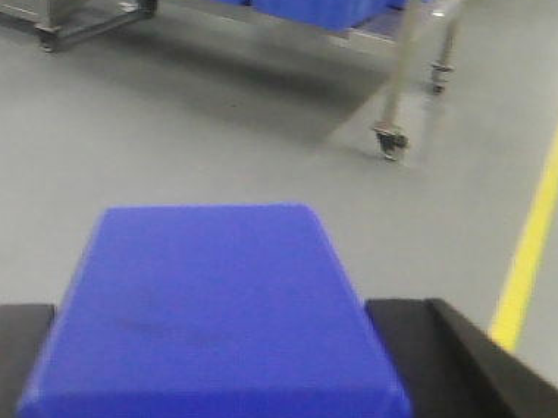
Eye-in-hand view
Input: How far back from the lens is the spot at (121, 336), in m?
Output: About 0.089 metres from the camera.
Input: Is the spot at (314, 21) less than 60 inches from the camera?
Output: no
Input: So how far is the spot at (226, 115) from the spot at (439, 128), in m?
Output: About 0.735 metres apart.
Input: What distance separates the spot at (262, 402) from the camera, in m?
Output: It's roughly 0.081 metres from the lens.
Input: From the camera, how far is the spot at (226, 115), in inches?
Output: Somewhere near 98.0 inches.
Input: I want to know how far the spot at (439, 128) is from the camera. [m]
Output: 2.550 metres.
